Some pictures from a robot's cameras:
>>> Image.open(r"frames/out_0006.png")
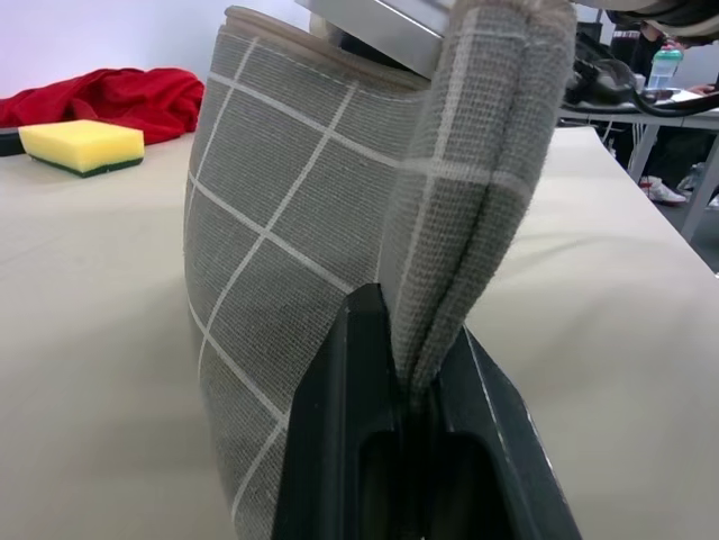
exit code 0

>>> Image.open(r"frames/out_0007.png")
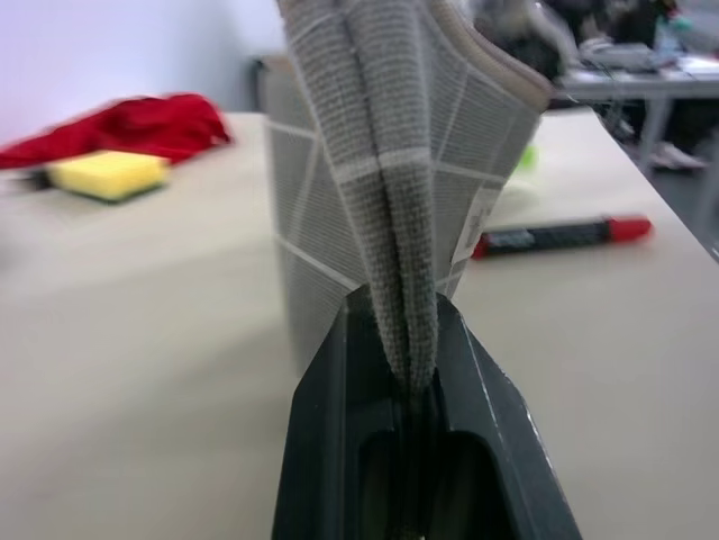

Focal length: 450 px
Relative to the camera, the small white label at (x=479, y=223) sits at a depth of 129 mm.
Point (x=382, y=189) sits 60 mm from the camera.
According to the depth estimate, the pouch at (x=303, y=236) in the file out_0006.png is 118 mm from the camera.
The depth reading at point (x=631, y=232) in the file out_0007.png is 299 mm.
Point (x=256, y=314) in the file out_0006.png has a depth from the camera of 120 mm.
